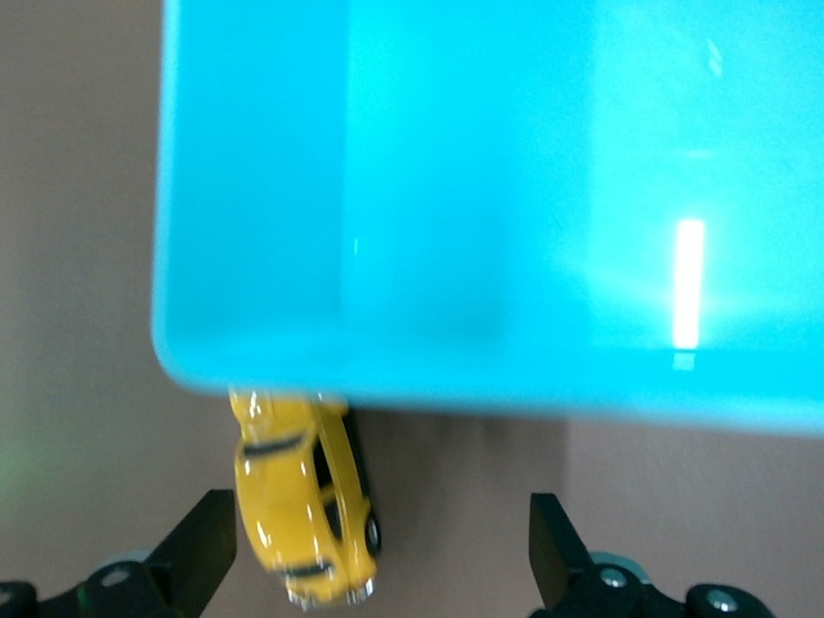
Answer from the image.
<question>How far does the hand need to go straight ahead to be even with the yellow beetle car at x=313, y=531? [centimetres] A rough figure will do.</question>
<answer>3 centimetres</answer>
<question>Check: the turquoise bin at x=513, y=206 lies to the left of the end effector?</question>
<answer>no</answer>
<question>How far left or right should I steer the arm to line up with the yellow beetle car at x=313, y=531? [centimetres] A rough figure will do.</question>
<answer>left by 3 centimetres</answer>
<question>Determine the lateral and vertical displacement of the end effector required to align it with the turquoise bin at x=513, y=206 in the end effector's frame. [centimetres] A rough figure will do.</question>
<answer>right by 5 centimetres / up by 10 centimetres</answer>
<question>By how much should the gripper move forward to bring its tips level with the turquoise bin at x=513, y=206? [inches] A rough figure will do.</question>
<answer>2 inches</answer>
